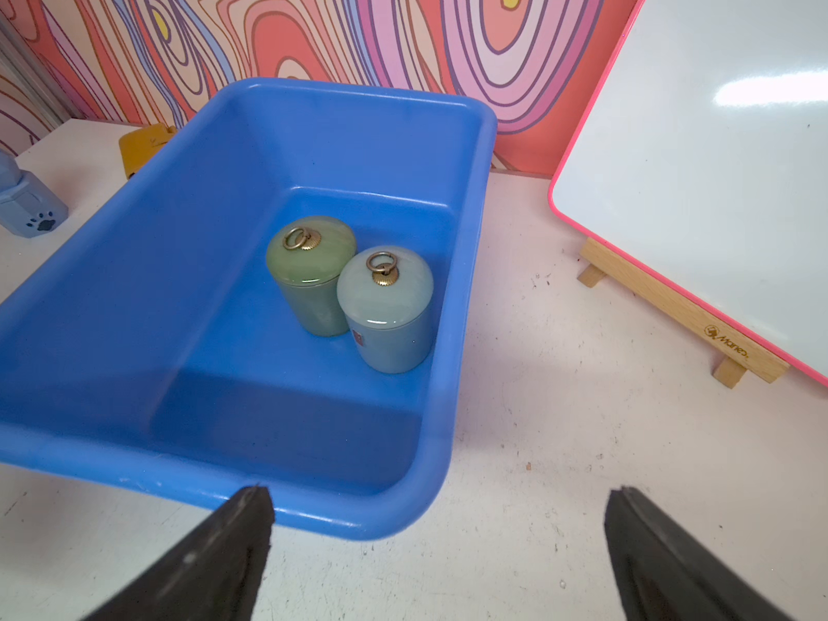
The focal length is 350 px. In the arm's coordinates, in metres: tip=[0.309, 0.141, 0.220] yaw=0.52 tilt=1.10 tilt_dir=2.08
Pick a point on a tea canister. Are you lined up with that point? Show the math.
Tea canister: at (312, 249)
Spot straight below the gripper: (442, 558)
Offset right in the image ≈ -0.116 m
Offset up in the image ≈ 0.201 m
Image right, in the arm's axes = (cos(yaw), sin(yaw)) = (cos(0.52), sin(0.52)) = (0.868, 0.497)
Image up, in the arm's axes = (-sin(yaw), cos(yaw)) = (-0.497, 0.868)
Move = offset right × image right + offset up × image up = -0.116 × (0.868, 0.497) + 0.201 × (-0.497, 0.868) = (-0.201, 0.117) m
Goal = tip + move = (0.309, 0.141) + (-0.201, 0.117) = (0.108, 0.258) m
Length of the move = √((-0.201)² + 0.117²) = 0.233 m
Lined up (within 0.02 m)? 0.233 ≥ 0.02, so no
